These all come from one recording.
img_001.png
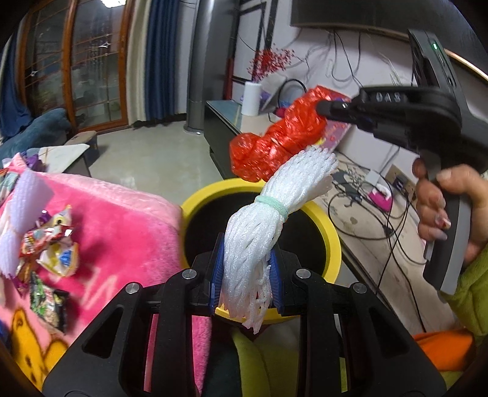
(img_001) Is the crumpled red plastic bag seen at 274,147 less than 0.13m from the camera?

no

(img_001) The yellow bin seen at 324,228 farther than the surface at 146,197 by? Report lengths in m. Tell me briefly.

Estimated 0.07m.

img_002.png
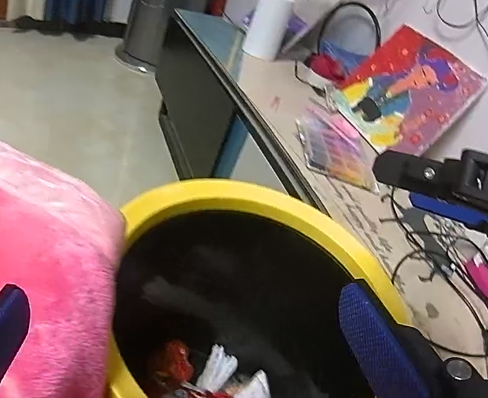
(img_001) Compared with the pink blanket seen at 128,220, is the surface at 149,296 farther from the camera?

no

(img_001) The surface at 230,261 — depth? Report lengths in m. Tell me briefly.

Approximately 0.09m.

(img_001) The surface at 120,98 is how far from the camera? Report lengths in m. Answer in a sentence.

Its depth is about 1.62m.

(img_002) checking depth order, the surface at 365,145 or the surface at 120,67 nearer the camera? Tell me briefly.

The surface at 365,145, by the look of it.

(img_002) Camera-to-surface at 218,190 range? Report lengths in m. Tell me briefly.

About 0.36m.

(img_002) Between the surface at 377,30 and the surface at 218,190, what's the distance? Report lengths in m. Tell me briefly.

~0.82m

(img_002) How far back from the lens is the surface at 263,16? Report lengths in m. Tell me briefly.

Roughly 0.96m from the viewpoint.

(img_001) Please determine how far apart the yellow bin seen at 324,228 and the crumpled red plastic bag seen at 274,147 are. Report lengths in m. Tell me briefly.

roughly 0.18m

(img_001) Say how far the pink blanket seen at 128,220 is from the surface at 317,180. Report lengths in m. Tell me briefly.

Around 0.21m.

